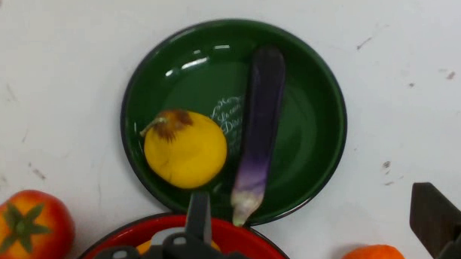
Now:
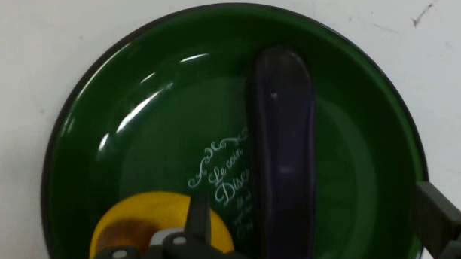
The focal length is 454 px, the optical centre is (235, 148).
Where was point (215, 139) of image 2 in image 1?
[225, 97]
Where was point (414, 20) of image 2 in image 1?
[358, 46]
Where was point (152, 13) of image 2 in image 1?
[198, 22]
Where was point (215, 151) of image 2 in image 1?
[223, 103]
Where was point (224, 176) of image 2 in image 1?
[227, 118]
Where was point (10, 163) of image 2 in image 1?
[102, 93]
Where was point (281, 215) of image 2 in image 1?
[256, 133]
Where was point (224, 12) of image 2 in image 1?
[240, 23]
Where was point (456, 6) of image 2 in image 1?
[386, 41]
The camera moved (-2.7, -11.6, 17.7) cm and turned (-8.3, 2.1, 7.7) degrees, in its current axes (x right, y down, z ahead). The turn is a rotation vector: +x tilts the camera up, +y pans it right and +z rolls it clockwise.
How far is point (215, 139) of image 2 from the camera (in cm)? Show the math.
Same point in image 1: (225, 97)
Lens distortion: small
With the camera's turn undone = (225, 97) rotated by (8.3, -2.1, -7.7) degrees = (196, 32)
Parallax in y = 32 - 139 = -107 px
Pixels from centre = 32 - 148 = -116 px
Depth = (focal length * move down - pixels from centre * move ahead) / parallax = (454 * (-11.6) - (-116) * 17.7) / (-107) = (-5266.4 - (-2053.2)) / (-107) = -3213.2 / (-107) = 30.0 cm
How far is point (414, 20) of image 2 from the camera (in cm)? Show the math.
Same point in image 1: (358, 46)
Lens distortion: small
With the camera's turn undone = (358, 46) rotated by (8.3, -2.1, -7.7) degrees = (326, -40)
Parallax in x = 326 - 414 = -88 px
Pixels from centre = 326 - 235 = 91 px
Depth = (focal length * move right - pixels from centre * move ahead) / parallax = (454 * (-2.7) - 91 * 17.7) / (-88) = (-1225.8 - 1610.7) / (-88) = -2836.5 / (-88) = 32.2 cm
